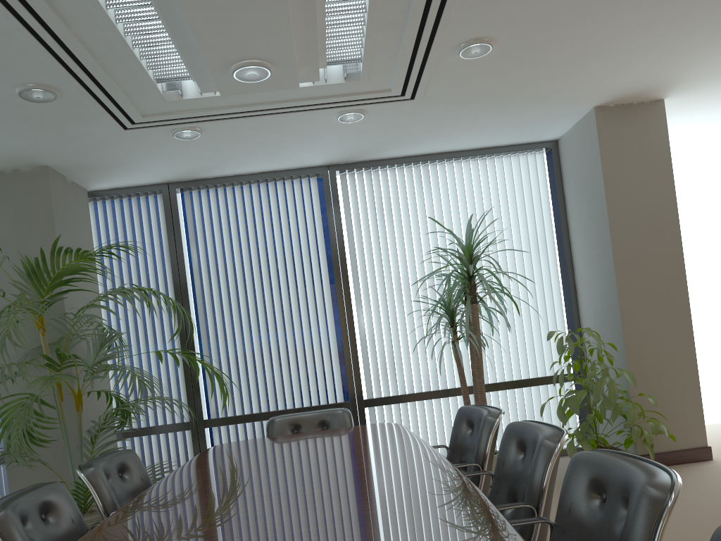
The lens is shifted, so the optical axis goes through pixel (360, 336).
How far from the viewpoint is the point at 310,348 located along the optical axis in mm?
5987

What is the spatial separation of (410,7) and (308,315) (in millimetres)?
3289

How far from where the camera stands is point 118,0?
294cm

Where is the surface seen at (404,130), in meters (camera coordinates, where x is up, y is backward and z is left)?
(1.72, -5.19, -0.37)

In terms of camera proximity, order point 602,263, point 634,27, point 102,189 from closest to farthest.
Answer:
point 634,27 < point 602,263 < point 102,189

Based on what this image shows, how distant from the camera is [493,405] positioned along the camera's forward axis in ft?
20.0

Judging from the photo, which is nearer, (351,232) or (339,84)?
(339,84)

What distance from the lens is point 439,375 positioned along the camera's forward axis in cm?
607

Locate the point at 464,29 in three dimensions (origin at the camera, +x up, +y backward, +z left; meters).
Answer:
(1.76, -3.56, -0.59)

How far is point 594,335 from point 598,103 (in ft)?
6.31

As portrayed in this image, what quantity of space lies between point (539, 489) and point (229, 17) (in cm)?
245

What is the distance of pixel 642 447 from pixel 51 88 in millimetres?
5024

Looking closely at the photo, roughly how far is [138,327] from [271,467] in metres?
3.31

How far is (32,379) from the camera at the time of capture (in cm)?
495

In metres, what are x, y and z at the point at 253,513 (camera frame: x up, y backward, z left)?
(-0.66, -2.31, 0.40)

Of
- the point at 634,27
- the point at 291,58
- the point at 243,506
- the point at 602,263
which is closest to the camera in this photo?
the point at 243,506

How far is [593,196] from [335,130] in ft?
7.55

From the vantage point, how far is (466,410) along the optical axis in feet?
12.6

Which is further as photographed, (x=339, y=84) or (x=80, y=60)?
(x=339, y=84)

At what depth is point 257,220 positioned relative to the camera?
19.7 feet

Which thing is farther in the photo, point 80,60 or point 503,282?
point 503,282

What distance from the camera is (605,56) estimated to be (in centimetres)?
418

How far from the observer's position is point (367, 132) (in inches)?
201
